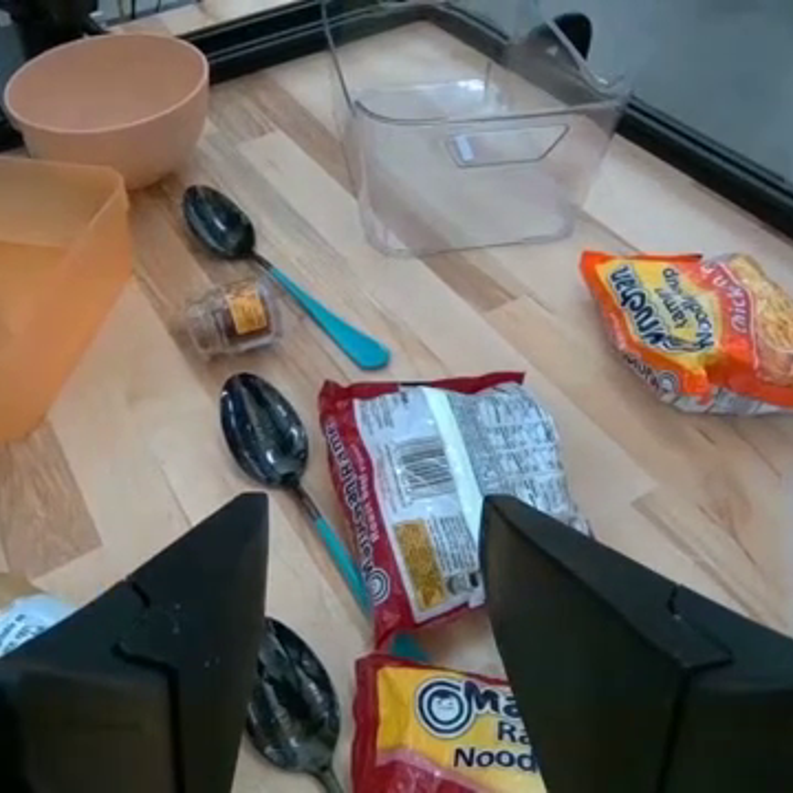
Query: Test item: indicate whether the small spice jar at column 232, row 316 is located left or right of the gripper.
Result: left
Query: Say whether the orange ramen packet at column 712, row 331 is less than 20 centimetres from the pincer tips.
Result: no
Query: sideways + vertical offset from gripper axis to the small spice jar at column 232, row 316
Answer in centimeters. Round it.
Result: 5 centimetres left, 5 centimetres down
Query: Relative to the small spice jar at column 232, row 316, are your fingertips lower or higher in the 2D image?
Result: lower
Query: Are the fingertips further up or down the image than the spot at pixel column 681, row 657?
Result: up
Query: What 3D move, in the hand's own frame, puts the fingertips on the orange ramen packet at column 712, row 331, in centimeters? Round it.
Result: 20 centimetres right, 4 centimetres down, 27 centimetres forward
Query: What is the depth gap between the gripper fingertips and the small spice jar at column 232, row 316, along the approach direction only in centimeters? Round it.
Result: roughly 31 centimetres
